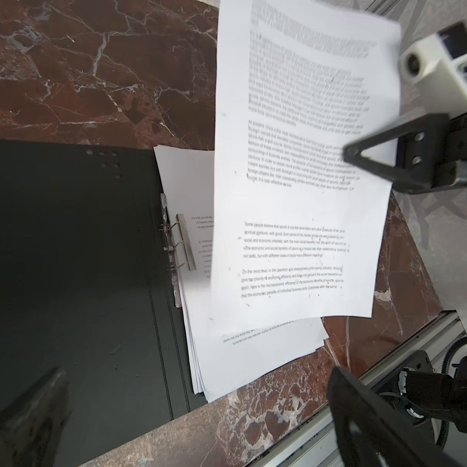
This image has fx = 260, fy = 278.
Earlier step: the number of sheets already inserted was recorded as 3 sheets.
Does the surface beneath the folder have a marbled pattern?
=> Yes, it does.
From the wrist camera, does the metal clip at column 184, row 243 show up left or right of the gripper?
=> left
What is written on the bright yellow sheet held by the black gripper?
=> The sheet is white, not yellow.
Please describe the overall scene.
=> An open dark folder containing printed pages rests on a reddish-brown marbled surface. A black gripper at the right holds a white sheet of printed text above the pages. Parts of another gripper appear along the bottom edge, and dark cables are visible at the lower right.
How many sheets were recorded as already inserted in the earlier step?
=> The earlier step recorded 3 sheets as already inserted.
